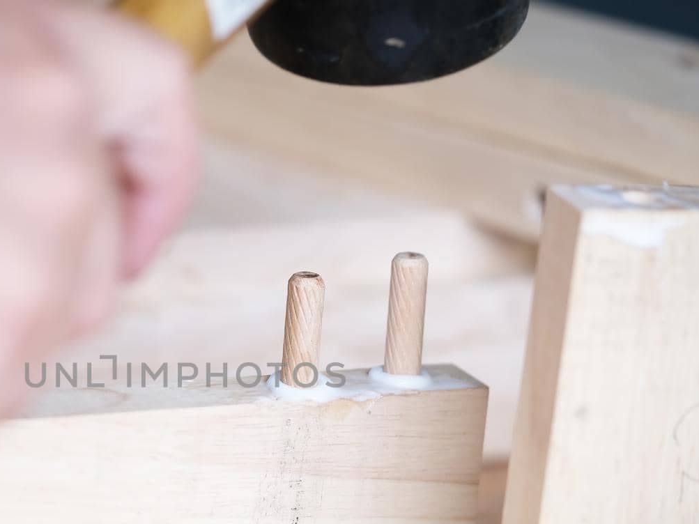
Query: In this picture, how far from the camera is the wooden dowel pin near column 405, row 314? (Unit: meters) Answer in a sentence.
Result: In camera coordinates, the wooden dowel pin near column 405, row 314 has a depth of 0.407 m.
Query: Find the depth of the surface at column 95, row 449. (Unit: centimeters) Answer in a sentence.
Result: Relative to the camera, the surface at column 95, row 449 sits at a depth of 38.8 cm.
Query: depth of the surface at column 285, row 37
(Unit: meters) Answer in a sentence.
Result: Seen from the camera, the surface at column 285, row 37 lies at a depth of 0.372 m.
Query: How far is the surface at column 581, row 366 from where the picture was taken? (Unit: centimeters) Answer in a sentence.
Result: Relative to the camera, the surface at column 581, row 366 sits at a depth of 36.3 cm.
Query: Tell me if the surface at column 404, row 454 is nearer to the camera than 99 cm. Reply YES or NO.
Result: YES
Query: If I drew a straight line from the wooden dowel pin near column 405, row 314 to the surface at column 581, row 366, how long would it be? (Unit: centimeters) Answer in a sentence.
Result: Taking depth into account, the wooden dowel pin near column 405, row 314 and the surface at column 581, row 366 are 5.4 cm apart.
